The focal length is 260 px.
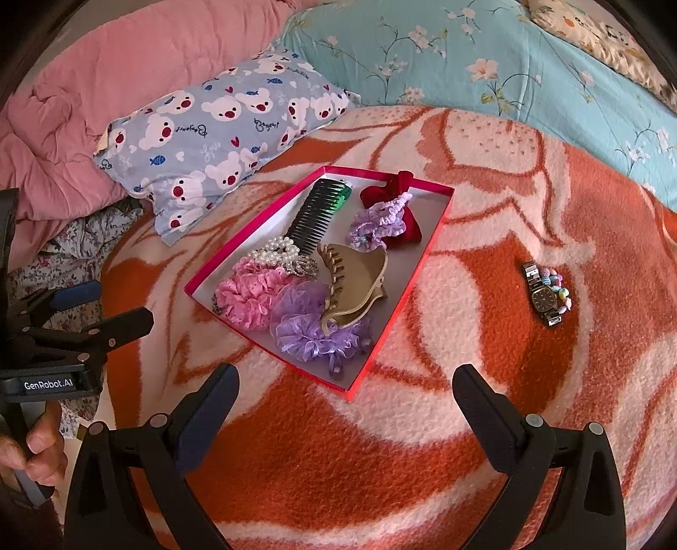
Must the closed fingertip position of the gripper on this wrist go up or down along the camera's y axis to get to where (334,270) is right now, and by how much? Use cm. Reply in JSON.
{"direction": "up", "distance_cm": 5.4}

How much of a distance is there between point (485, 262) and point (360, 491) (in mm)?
253

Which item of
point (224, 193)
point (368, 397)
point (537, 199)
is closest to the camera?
point (368, 397)

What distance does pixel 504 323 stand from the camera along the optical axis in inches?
8.47

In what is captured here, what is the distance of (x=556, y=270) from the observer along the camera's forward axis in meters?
0.246

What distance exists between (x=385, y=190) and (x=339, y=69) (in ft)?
1.494

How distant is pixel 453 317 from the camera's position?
0.732 feet

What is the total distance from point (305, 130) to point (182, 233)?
35.5 centimetres

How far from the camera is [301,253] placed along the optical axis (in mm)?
293

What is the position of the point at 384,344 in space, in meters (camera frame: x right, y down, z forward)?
(0.034, 0.045, 0.215)

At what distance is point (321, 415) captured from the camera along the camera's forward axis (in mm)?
183

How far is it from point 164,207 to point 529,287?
567 mm

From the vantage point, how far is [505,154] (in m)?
0.361

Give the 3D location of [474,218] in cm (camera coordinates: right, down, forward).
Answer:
(17.0, -9.4, 30.3)

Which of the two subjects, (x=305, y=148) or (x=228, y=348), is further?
(x=305, y=148)

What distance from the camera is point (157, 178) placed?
335mm

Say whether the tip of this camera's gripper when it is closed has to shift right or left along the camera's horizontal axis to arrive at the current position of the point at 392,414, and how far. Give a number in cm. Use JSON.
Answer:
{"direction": "right", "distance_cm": 3.5}

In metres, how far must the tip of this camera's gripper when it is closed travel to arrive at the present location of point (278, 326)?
0.088

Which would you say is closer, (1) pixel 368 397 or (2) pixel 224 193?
(1) pixel 368 397

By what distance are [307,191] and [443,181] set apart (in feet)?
0.685

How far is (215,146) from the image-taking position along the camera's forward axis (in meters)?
0.365

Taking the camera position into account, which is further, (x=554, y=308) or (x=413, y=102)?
(x=413, y=102)

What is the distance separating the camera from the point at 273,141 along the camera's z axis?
452 mm

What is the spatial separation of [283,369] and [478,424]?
0.168 meters

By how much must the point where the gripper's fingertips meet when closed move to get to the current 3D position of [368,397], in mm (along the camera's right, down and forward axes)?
(18, 46, 58)

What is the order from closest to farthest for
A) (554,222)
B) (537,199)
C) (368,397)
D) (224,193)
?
(368,397), (554,222), (537,199), (224,193)

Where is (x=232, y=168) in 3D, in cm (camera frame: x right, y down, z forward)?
(-20.4, -22.4, 41.1)
